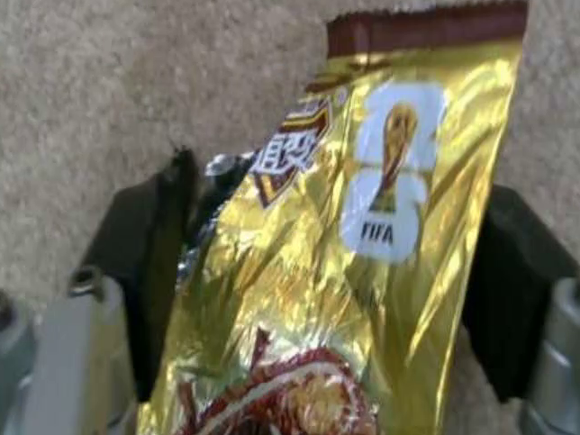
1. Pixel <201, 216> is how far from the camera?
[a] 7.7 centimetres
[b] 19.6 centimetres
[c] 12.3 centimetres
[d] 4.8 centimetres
[c] 12.3 centimetres
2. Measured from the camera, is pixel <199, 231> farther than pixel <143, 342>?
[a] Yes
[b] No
[a] Yes
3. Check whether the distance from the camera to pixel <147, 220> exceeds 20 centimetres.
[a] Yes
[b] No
[b] No
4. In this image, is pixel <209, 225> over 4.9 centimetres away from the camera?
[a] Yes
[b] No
[a] Yes
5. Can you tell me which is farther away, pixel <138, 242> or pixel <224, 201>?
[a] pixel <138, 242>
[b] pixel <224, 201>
[b] pixel <224, 201>
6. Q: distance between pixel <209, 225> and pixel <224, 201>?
0.7 centimetres
